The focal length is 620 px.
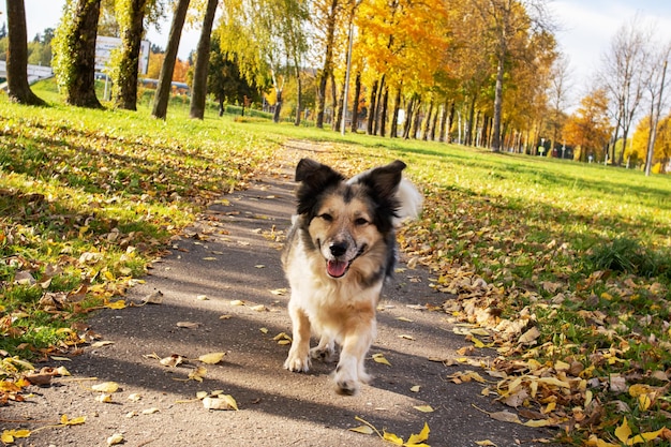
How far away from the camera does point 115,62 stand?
24.7m

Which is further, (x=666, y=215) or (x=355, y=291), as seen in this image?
(x=666, y=215)

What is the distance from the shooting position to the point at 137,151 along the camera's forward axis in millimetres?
12750

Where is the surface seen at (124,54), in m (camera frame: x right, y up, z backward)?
(-8.15, 6.56, -24.19)

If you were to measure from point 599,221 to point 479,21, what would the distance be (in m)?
33.3

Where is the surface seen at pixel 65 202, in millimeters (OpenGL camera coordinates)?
(-3303, 263, -7656)

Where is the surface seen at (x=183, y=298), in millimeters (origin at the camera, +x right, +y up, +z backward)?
(-1400, -692, -5766)

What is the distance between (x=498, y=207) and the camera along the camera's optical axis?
1315cm

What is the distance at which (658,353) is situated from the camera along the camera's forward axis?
17.0 feet

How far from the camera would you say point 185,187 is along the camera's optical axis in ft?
35.9

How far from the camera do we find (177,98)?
2507 inches

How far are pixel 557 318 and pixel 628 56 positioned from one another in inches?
2006

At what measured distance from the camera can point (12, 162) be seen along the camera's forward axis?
8.77 metres

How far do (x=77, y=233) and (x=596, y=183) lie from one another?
20.2 meters

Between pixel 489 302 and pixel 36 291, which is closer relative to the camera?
pixel 36 291

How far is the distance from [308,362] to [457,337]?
180cm

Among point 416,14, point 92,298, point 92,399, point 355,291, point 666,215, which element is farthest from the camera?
point 416,14

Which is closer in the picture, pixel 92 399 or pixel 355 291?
pixel 92 399

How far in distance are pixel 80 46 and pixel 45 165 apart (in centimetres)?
1371

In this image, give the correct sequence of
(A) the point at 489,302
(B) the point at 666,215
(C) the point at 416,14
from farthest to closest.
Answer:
(C) the point at 416,14, (B) the point at 666,215, (A) the point at 489,302

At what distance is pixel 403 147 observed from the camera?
32812 millimetres

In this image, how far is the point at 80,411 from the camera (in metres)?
3.44

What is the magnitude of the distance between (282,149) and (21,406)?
68.5 ft
